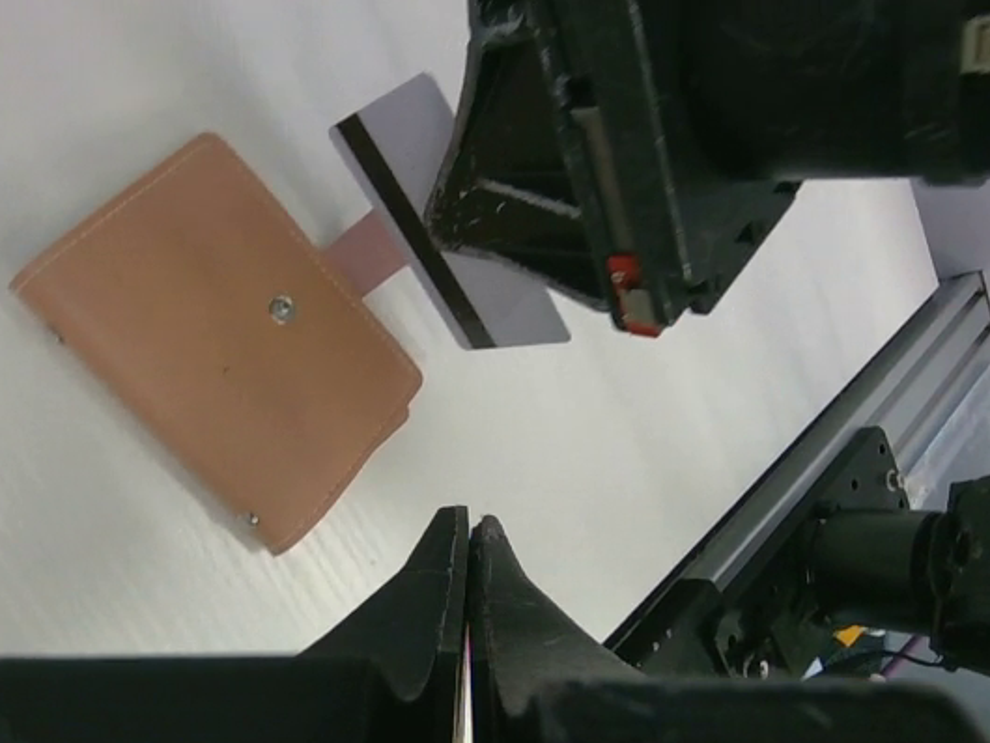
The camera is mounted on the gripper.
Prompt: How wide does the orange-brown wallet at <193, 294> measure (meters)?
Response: 0.103 m.

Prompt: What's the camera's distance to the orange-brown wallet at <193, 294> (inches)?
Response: 8.1 in.

